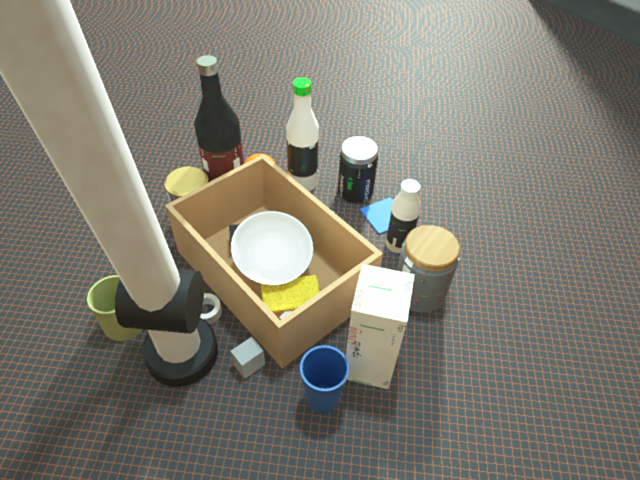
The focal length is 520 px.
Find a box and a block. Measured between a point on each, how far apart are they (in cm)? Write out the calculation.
Box: at (377, 324), depth: about 64.7 cm
Block: at (248, 357), depth: about 75.4 cm
Gap across the image: about 18.8 cm
Depth gap = 75.4 - 64.7 = 10.7 cm
Total distance = sqrt(gap across the image^2 + depth gap^2) = sqrt(18.8^2 + 10.7^2) = 21.6 cm
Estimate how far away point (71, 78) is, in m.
0.38
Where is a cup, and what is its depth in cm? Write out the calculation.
Location: (324, 375)
Opposite edges: (302, 380), (345, 380)
Size in the image = 345 - 302 = 43 px
Real size: about 6.0 cm
Distance = focal length * real size / size in the image = 520 * 6.0 / 43 = 72.6 cm
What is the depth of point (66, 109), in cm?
38.9
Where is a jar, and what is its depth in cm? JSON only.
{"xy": [429, 265], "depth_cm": 76.6}
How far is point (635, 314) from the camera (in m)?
0.87
